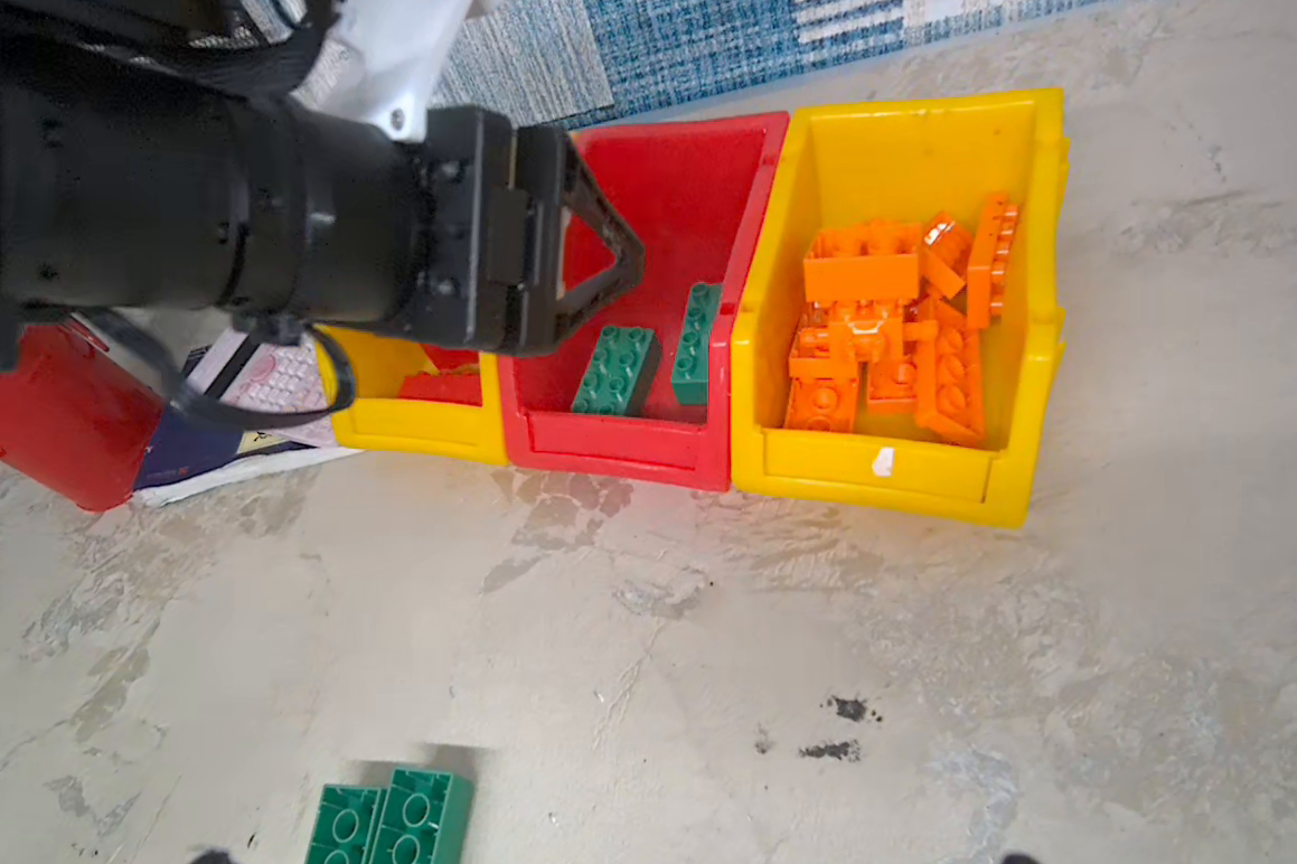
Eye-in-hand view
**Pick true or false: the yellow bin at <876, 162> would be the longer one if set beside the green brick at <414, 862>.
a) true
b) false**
a) true

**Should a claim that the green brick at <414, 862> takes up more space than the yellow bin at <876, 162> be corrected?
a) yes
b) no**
a) yes

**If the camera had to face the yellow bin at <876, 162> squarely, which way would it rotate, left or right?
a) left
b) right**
b) right

